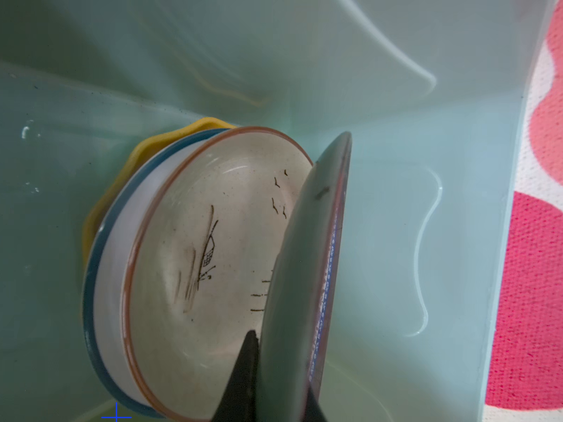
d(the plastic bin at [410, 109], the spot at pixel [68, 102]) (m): 0.225
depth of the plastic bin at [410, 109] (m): 0.181
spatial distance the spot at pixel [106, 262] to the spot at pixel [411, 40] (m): 0.165
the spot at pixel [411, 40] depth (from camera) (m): 0.106
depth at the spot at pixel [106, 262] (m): 0.104
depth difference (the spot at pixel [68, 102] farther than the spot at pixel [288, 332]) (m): 0.058
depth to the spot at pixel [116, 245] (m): 0.107
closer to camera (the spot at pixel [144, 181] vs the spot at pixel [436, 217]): spot at pixel [144, 181]
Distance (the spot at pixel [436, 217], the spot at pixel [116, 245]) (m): 0.226
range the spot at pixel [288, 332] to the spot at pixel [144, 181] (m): 0.099
